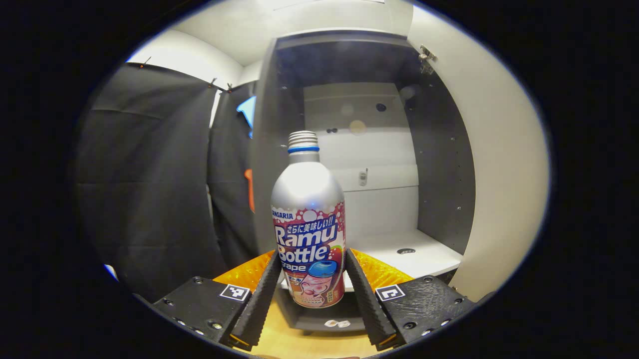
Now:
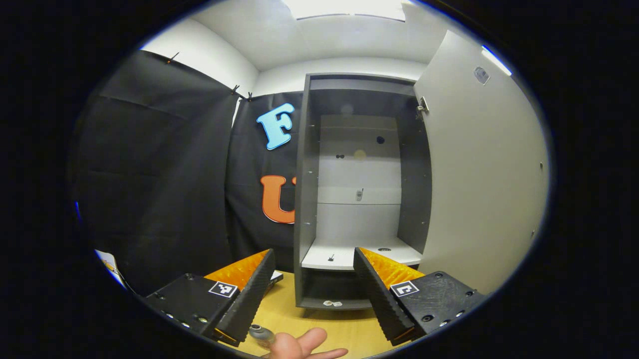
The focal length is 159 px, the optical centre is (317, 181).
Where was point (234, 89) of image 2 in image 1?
[212, 82]
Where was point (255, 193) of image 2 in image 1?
[240, 189]
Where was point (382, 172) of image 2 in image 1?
[389, 146]
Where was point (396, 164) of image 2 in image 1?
[405, 134]
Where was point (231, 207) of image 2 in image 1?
[218, 208]
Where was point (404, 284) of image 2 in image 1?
on the gripper
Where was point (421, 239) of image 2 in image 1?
[459, 232]
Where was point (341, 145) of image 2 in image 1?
[332, 118]
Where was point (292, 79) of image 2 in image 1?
hidden
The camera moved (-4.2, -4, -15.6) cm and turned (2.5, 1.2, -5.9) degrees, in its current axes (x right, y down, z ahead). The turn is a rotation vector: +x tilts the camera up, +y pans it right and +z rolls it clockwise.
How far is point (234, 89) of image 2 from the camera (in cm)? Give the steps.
Same point in image 1: (212, 82)
Lens distortion: too large to triangulate
Estimated depth ≈ 88.2 cm
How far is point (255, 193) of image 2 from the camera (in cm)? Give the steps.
Same point in image 1: (240, 189)
Lens distortion: too large to triangulate
Estimated depth ≈ 87.2 cm
